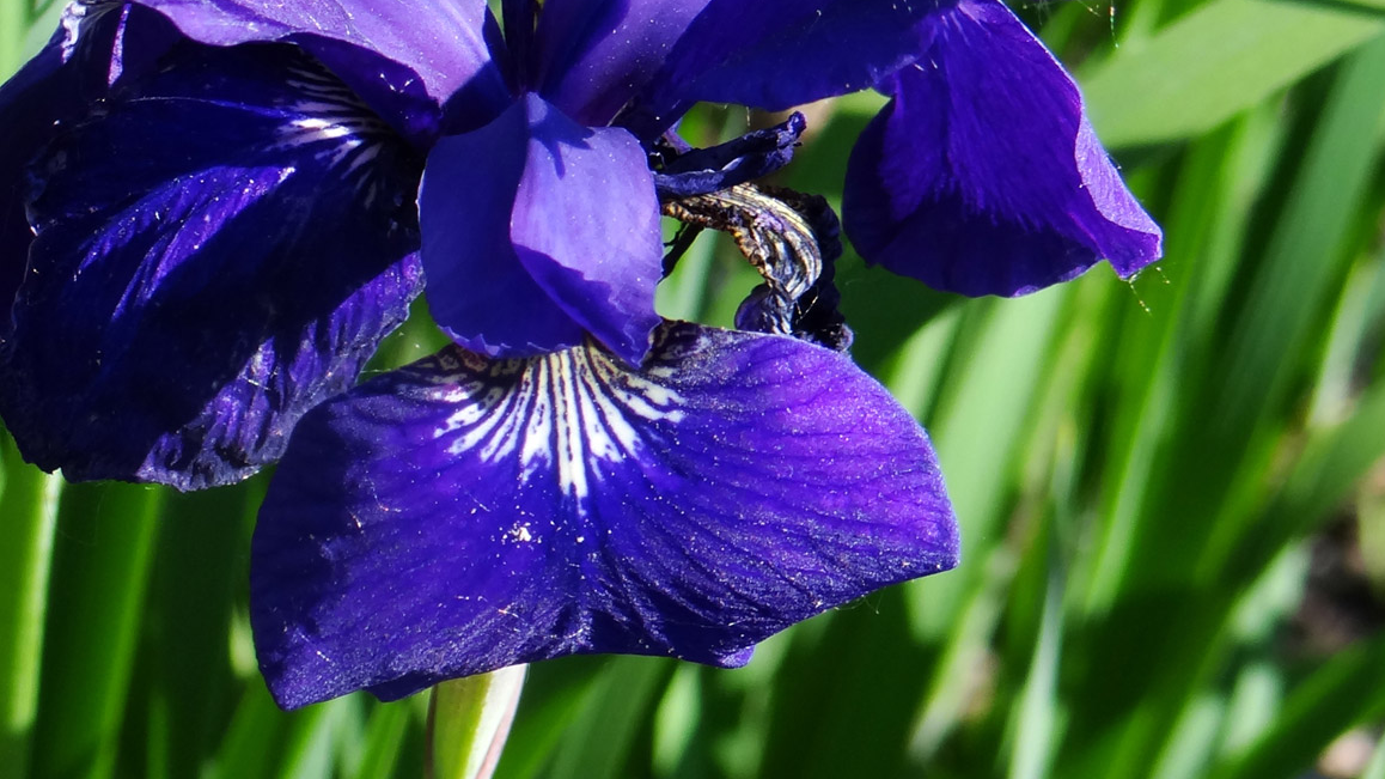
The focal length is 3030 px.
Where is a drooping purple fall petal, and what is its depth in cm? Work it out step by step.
Position in the image: (584, 510)
Endpoints: (252, 565), (935, 462)
Apparent span = sqrt((935 - 252)^2 + (565 - 462)^2) = 691 px
Physical span ≈ 4.6 cm
Distance from the camera = focal length * physical span / apparent span = 3030 * 4.6 / 691 = 20.2 cm
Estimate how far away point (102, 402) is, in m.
0.206
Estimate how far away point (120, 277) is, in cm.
20.7
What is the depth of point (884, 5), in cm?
21.2
